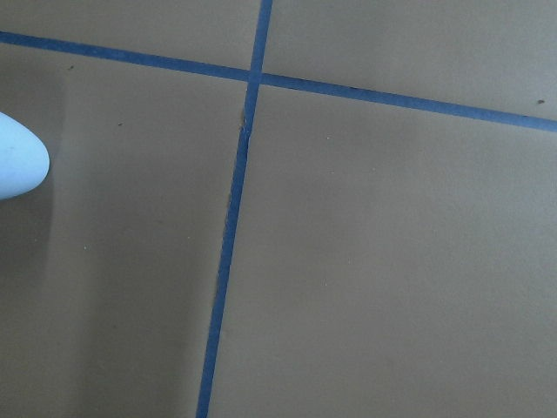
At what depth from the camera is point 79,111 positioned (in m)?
0.350

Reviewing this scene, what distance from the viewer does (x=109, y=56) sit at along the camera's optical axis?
35.0cm

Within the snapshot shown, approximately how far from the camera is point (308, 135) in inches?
14.05

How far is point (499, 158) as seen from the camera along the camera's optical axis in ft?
1.192

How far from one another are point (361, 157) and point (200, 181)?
0.144m

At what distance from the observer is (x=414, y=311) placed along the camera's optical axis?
0.362 metres

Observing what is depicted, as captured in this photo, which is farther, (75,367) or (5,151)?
(75,367)

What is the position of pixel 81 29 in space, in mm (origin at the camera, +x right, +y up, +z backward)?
(-172, 155, -349)

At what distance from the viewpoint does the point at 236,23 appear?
0.354 m

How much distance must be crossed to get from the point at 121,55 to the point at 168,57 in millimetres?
41

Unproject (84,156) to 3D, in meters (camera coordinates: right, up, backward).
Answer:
(-0.170, 0.045, -0.351)

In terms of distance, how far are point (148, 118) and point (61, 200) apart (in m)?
0.104

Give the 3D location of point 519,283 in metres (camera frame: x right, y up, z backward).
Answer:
(0.218, -0.069, -0.365)

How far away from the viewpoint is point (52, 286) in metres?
0.351

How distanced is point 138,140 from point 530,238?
0.362 metres

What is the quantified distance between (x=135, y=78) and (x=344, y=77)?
0.183 meters

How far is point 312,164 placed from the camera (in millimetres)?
357

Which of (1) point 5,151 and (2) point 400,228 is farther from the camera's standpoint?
(2) point 400,228

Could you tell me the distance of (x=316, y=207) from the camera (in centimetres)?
35.8

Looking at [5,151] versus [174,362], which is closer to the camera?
[5,151]
